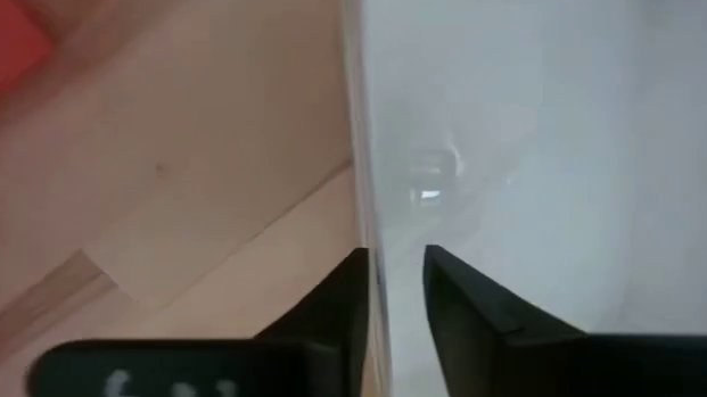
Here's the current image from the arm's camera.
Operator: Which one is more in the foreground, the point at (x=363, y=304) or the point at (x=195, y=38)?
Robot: The point at (x=363, y=304).
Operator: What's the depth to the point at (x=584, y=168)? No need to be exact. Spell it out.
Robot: Nineteen centimetres.
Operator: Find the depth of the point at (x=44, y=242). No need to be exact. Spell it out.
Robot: Sixteen centimetres.
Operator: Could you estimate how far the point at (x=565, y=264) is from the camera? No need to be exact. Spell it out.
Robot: Nineteen centimetres.
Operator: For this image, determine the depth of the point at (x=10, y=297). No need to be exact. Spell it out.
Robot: Sixteen centimetres.
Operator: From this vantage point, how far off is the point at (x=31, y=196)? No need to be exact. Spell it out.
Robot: Fifteen centimetres.
